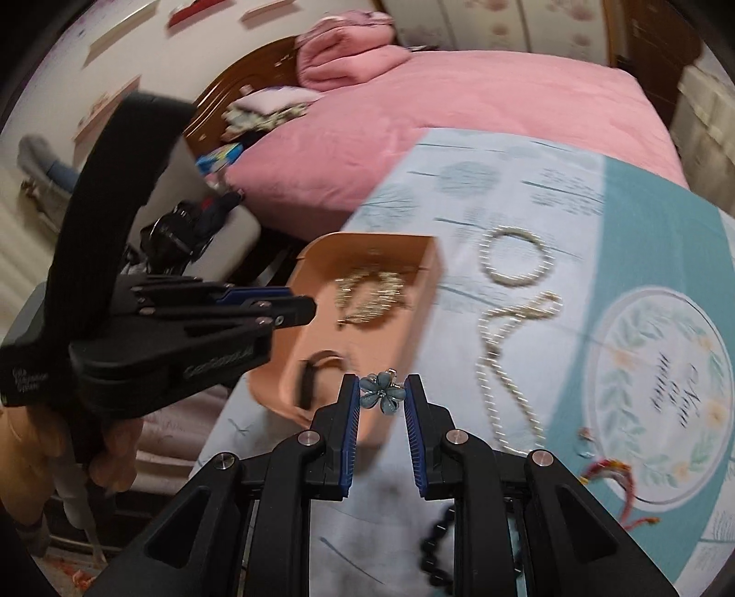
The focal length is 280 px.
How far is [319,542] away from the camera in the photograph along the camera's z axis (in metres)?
0.177

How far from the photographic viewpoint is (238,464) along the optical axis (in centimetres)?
6.4

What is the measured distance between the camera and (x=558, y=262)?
0.226 m

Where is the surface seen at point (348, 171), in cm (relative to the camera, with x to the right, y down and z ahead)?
(-8.5, -38.6, 67.7)

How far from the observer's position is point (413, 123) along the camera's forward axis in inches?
27.82

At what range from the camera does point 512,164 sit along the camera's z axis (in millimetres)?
310

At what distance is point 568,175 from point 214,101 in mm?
1812

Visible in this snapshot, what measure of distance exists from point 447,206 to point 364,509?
31.9 centimetres

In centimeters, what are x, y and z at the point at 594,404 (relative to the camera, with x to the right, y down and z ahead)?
(16.4, 6.8, 16.2)

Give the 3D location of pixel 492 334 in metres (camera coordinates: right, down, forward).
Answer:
(0.093, 0.015, 0.219)

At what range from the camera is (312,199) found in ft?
2.414

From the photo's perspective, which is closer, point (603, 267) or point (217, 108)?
point (603, 267)

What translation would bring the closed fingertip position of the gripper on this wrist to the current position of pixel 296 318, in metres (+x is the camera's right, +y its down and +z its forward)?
(-0.051, -0.035, 0.036)

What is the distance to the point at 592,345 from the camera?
18.3cm

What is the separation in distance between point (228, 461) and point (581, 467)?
21.8 cm

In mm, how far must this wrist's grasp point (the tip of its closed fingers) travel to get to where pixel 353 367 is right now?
120

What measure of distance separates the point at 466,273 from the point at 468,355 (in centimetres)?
8.2

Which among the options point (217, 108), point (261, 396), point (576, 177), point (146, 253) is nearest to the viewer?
point (261, 396)

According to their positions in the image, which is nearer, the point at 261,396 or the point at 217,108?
the point at 261,396

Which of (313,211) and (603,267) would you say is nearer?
(603,267)

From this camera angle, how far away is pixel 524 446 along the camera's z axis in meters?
0.170

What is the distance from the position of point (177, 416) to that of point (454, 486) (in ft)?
3.034

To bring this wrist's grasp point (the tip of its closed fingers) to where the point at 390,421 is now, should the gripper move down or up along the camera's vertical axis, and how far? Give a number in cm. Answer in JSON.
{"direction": "down", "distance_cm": 4.6}

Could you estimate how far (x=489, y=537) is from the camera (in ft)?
0.142

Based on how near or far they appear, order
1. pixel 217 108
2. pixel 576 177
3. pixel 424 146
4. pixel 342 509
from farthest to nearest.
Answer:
pixel 217 108 > pixel 424 146 > pixel 576 177 > pixel 342 509

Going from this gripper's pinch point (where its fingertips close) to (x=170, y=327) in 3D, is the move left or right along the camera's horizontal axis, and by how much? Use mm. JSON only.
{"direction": "left", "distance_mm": 70}

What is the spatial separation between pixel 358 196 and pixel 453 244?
17.74 inches
